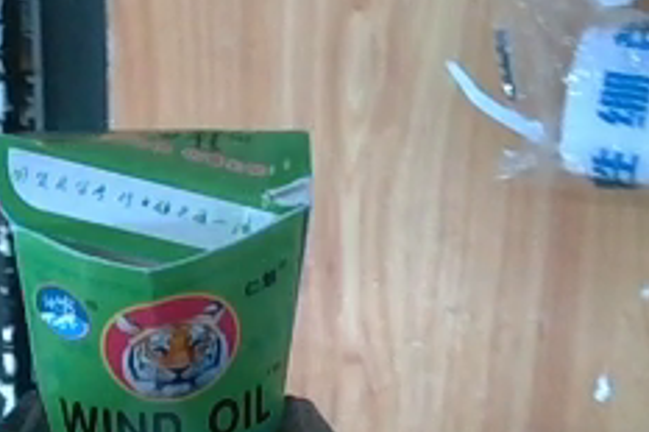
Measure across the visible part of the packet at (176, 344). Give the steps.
Real size ~ 2.8 cm
Edges: (32, 347), (291, 342)
Size in the image = sqrt((291 - 32)**2 + (347 - 342)**2) = 259 px
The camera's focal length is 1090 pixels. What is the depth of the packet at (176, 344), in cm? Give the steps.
Depth = focal length * real size / size in the image = 1090 * 2.8 / 259 = 11.8 cm
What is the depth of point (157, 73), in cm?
30.0
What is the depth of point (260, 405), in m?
0.12
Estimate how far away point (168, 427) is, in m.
0.12
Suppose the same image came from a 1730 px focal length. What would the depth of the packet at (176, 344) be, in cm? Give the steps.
Depth = focal length * real size / size in the image = 1730 * 2.8 / 259 = 18.7 cm
